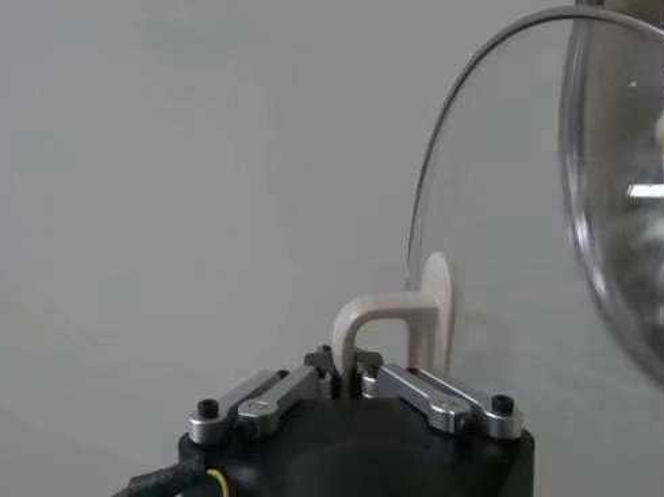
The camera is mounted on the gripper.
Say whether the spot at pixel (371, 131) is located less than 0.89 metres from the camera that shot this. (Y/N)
Y
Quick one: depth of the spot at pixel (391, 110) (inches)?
It's about 20.8 inches away.
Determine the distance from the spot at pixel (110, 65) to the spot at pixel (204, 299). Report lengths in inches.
approx 13.1 inches
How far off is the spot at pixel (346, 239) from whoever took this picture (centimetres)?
Maybe 54.5 centimetres.
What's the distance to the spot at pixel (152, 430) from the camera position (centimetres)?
Around 59.5 centimetres.
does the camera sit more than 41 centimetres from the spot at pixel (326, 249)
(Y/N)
Y
